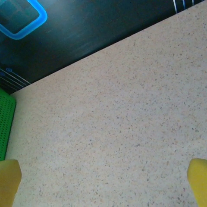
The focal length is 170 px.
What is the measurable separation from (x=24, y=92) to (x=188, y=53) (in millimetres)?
527

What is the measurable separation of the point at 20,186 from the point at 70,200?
0.550 feet

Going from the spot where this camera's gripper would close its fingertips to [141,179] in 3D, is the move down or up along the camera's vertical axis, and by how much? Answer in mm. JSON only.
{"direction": "down", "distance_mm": 95}

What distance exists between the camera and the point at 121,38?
1.519ft

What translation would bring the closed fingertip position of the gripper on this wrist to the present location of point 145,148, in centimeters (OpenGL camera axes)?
(7.5, -4.6, -21.1)

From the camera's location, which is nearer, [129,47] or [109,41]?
[129,47]

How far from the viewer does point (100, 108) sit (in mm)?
392

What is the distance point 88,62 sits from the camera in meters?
0.481

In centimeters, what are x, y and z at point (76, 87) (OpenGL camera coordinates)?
(-7.6, 4.5, -46.6)

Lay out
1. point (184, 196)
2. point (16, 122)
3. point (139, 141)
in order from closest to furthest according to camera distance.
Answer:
point (184, 196), point (139, 141), point (16, 122)

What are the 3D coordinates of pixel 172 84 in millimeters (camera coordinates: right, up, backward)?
(134, 37, -328)

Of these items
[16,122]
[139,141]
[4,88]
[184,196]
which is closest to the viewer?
[184,196]

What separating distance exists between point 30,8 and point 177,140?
410 mm

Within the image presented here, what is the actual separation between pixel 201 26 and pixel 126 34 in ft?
0.577

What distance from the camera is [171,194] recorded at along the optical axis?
10.07 inches

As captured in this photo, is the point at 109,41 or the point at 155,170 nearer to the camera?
the point at 155,170

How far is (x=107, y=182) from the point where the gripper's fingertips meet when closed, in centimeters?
24.7

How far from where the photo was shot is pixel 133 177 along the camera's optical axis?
0.964ft

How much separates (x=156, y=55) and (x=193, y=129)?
0.592 feet

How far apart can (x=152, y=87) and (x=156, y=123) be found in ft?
0.257

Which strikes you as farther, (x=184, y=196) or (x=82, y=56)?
(x=82, y=56)

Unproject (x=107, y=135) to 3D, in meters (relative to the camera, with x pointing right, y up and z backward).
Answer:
(0.008, -0.067, -0.354)

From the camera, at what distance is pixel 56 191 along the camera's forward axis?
0.361 m

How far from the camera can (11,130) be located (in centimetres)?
54.3

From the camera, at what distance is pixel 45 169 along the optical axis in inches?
15.81

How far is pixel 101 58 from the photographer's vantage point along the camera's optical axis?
46.1 cm

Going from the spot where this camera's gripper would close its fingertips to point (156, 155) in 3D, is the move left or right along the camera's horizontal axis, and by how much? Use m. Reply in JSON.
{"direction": "right", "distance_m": 0.091}
